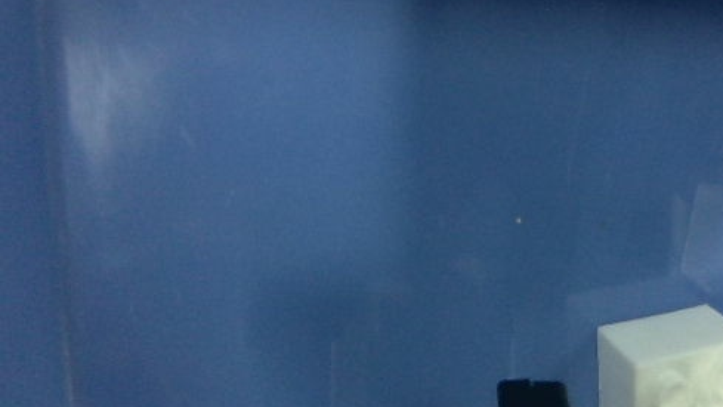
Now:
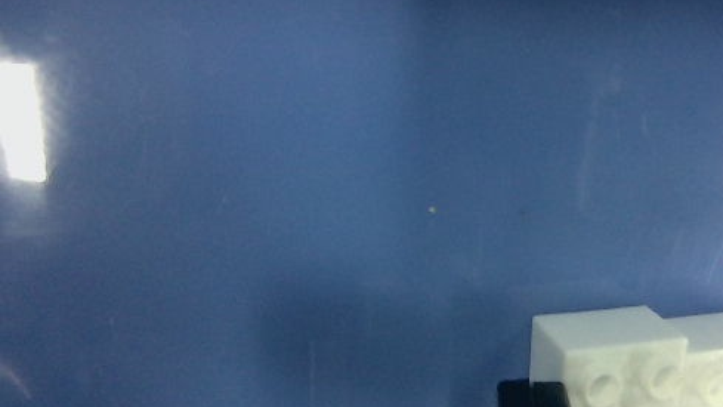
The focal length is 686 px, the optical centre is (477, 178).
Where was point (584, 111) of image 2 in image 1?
[652, 125]
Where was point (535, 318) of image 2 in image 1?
[600, 329]
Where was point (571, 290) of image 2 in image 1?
[635, 299]
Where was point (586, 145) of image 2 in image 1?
[652, 158]
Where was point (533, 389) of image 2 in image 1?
on the gripper
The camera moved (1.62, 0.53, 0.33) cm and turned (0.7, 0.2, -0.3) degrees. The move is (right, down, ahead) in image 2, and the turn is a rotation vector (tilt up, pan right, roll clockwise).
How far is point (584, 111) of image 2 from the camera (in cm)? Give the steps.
In image 1: (652, 125)
Lens distortion: small
Corrected for the turn = (652, 125) rotated by (-0.7, -0.2, 0.3) degrees = (650, 134)
Disparity in x = 650 - 584 = 66 px
Pixels from centre = 650 - 477 = 173 px
Depth = (focal length * move right - pixels from centre * move ahead) / disparity = (686 * 1.62 - 173 * 0.33) / 66 = (1111.32 - 57.09) / 66 = 1054.23 / 66 = 16.0 cm
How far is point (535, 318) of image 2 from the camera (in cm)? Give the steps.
In image 1: (600, 329)
Lens distortion: small
Corrected for the turn = (600, 329) rotated by (-0.7, -0.2, 0.3) degrees = (597, 338)
Disparity in x = 597 - 535 = 62 px
Pixels from centre = 597 - 477 = 120 px
Depth = (focal length * move right - pixels from centre * move ahead) / disparity = (686 * 1.62 - 120 * 0.33) / 62 = (1111.32 - 39.6) / 62 = 1071.72 / 62 = 17.3 cm
